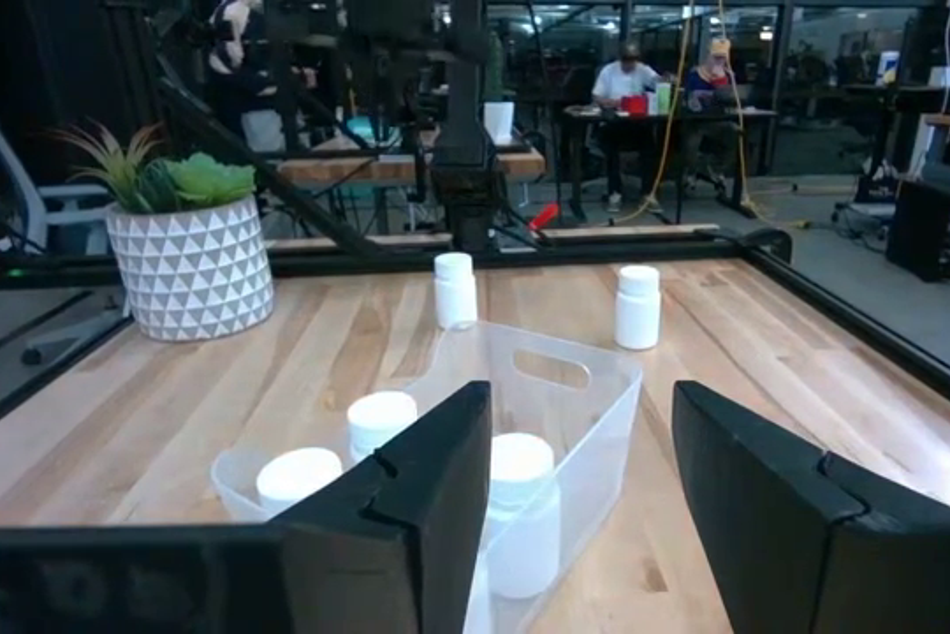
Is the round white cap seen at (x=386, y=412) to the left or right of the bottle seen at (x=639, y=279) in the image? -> left
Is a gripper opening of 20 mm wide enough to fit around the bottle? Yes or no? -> no
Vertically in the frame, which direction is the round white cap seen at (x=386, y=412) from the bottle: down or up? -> down
